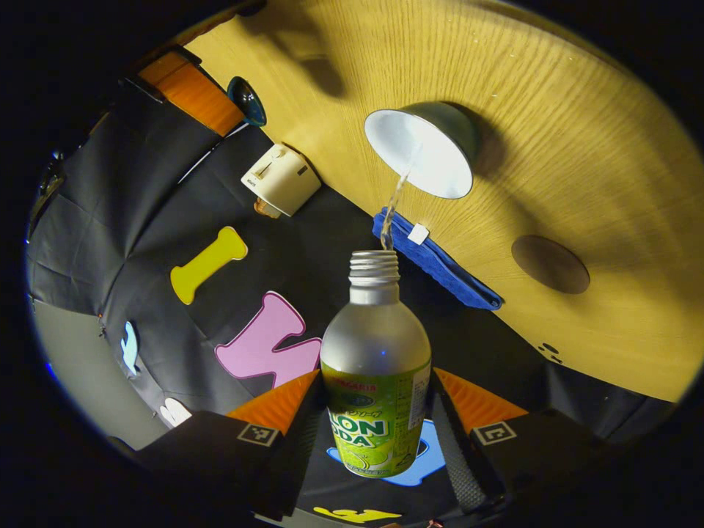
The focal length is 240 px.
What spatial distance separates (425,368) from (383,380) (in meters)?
0.026

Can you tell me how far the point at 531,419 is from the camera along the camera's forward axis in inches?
1.98

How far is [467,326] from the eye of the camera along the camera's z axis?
1.578ft

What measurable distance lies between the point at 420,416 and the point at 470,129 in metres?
0.189

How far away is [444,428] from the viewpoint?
7.5cm

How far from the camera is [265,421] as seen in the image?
7.4cm

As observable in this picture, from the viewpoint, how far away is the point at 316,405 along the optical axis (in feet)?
0.336

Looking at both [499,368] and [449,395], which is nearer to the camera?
[449,395]

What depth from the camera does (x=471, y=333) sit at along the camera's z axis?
0.476 metres

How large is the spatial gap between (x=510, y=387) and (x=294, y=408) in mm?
611

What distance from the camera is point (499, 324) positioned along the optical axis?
1.529 feet

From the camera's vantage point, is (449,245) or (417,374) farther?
(449,245)

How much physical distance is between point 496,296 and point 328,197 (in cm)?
55.2

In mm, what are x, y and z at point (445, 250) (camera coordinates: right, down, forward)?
(168, -28, 399)

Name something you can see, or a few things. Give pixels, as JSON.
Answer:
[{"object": "water bottle", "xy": [376, 367]}, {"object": "open teacup", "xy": [420, 154]}]

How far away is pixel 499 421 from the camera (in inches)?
2.38

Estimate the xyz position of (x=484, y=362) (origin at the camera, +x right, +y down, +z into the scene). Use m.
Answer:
(0.311, 0.270, 0.450)
